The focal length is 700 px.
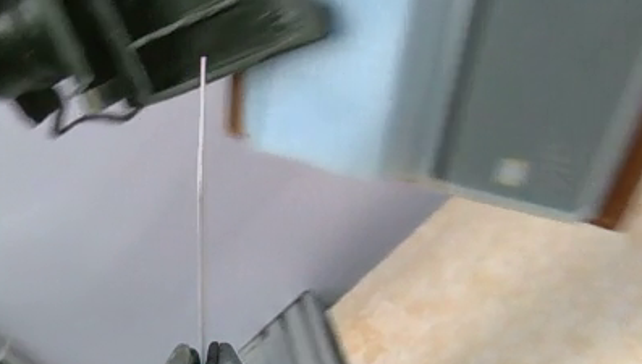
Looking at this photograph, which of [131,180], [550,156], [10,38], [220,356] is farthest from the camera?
[131,180]

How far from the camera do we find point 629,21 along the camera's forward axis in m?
0.220

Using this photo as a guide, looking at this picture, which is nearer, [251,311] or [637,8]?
[637,8]

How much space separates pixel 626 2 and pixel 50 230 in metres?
0.643

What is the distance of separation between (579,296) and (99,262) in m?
0.487

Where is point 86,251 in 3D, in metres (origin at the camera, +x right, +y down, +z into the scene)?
(-0.260, 0.076, 0.745)

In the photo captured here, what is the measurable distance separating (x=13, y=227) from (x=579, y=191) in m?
0.626

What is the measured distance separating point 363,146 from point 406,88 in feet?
0.092

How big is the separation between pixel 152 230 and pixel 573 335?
43.8 cm

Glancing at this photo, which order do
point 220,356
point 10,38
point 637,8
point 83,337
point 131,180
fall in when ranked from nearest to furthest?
1. point 220,356
2. point 637,8
3. point 10,38
4. point 131,180
5. point 83,337

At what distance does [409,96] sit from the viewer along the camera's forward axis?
250 mm

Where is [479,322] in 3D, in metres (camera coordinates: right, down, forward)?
(0.127, 0.116, 0.584)

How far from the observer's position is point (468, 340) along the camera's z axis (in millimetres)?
578

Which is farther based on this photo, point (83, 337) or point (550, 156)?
point (83, 337)

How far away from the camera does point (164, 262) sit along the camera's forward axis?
2.521 feet

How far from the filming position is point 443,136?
0.261 metres

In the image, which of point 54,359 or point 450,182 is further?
point 54,359

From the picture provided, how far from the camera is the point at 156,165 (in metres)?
0.726

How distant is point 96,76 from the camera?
27.5 centimetres

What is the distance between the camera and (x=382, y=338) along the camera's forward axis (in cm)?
65.8

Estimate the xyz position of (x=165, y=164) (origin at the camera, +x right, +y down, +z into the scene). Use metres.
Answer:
(-0.164, -0.018, 0.728)

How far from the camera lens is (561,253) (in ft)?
1.883

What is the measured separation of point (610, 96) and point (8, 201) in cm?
63.5
